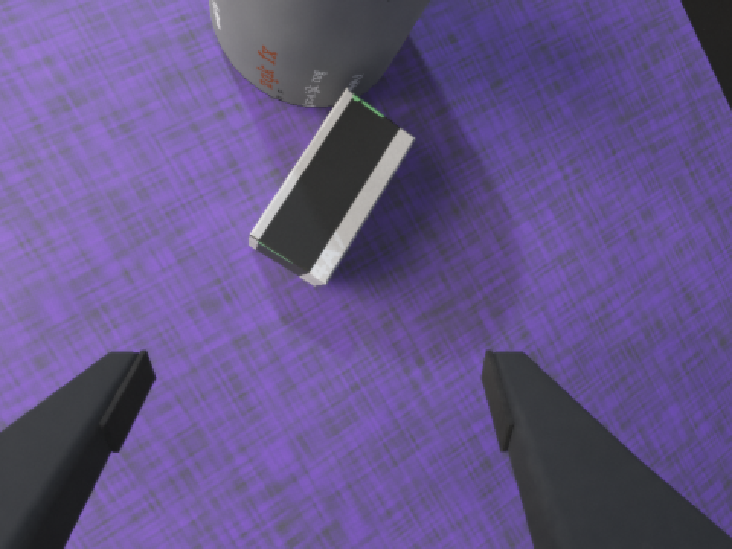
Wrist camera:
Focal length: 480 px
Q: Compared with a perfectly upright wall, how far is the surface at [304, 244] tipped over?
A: 90 deg
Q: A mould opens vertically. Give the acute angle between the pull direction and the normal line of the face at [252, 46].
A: 90 deg
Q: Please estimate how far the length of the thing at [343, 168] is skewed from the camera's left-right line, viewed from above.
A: 58 deg
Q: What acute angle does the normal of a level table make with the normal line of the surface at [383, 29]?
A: 90 deg
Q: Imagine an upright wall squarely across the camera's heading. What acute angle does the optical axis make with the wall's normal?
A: 76 deg
